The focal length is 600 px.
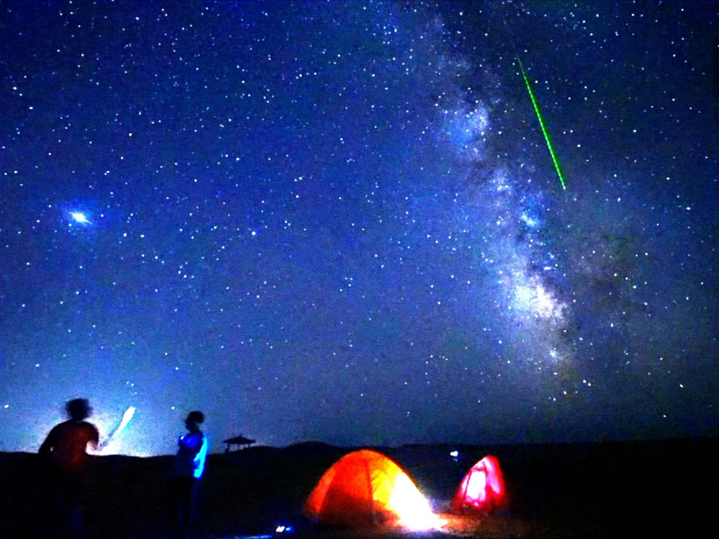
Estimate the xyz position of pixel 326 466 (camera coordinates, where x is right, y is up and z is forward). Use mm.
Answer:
(-1855, -11035, 33949)

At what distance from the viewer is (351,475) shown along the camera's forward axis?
43.2 ft

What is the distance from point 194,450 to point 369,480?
523 centimetres

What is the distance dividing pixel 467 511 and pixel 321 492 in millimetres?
3990

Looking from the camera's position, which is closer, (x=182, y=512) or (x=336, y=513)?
(x=182, y=512)

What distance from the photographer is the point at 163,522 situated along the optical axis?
14601mm

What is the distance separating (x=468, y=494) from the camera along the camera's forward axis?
15.1 meters

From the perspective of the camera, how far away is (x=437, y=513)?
48.4ft

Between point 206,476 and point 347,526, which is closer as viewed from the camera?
point 347,526

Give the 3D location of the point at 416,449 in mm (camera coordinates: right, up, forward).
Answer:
(5694, -18049, 60456)

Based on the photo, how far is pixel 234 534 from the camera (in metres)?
12.1

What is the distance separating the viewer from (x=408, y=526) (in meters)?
12.7

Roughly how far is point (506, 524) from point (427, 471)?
23.0 metres

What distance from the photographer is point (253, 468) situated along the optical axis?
31.3 meters

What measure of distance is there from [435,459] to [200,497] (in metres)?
28.6

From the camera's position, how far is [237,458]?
3783cm

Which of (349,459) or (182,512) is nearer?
(182,512)

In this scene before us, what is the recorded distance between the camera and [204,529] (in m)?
13.2

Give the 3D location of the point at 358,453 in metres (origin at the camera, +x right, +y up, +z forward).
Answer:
(-0.01, -4.21, 13.82)

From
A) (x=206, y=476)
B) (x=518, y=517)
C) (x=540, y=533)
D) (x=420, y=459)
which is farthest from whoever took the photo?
(x=420, y=459)

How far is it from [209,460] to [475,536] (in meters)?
26.5

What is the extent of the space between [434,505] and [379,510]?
4232 millimetres

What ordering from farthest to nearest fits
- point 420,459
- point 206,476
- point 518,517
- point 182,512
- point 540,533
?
point 420,459, point 206,476, point 518,517, point 540,533, point 182,512
